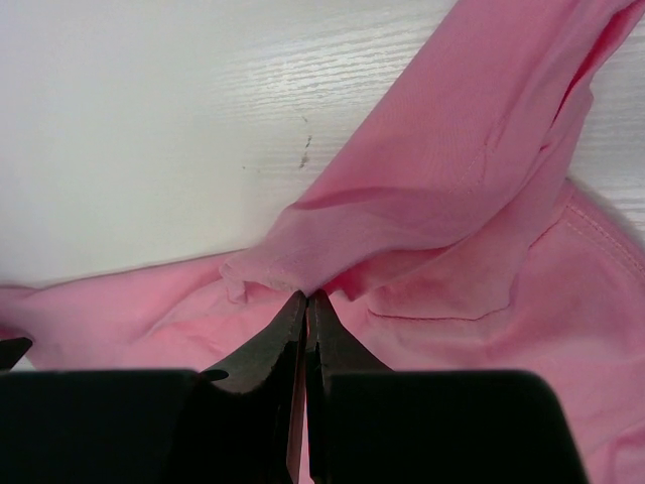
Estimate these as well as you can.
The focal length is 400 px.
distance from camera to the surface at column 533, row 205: 0.157 metres
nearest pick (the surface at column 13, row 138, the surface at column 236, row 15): the surface at column 236, row 15
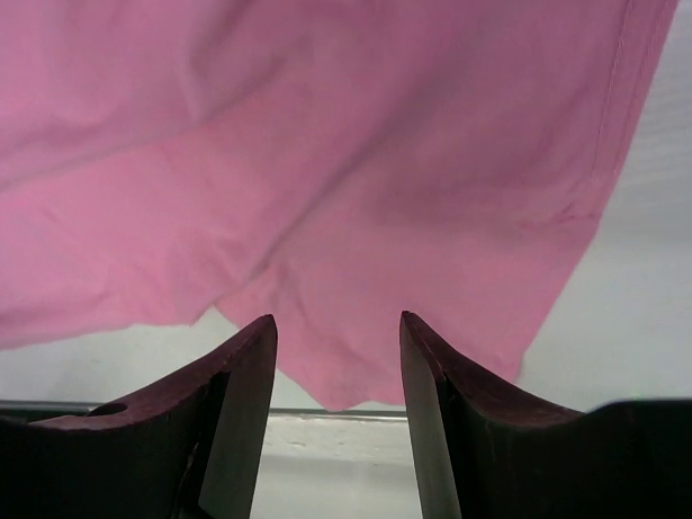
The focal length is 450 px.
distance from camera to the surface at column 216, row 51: 0.147 metres
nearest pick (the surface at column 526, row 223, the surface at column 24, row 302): the surface at column 526, row 223
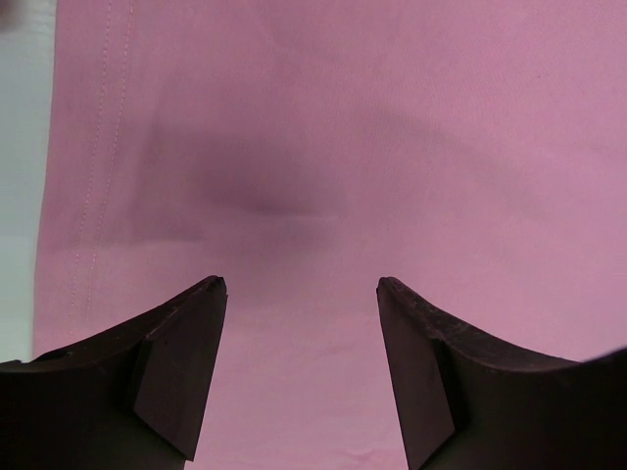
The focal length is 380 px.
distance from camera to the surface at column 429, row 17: 0.147 metres
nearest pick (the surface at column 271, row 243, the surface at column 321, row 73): the surface at column 321, row 73
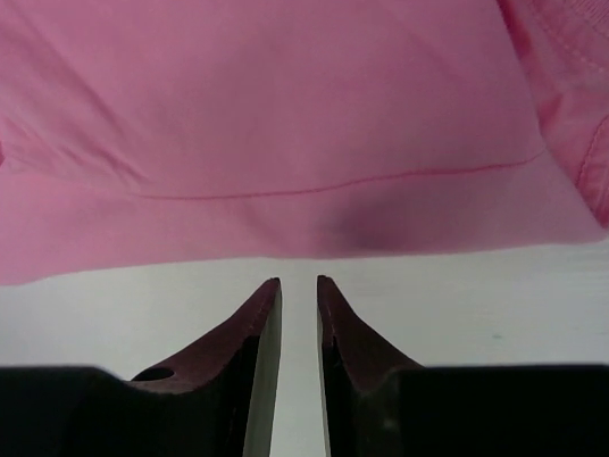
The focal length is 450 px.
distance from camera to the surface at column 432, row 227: 0.162 metres
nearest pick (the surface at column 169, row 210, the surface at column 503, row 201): the surface at column 503, row 201
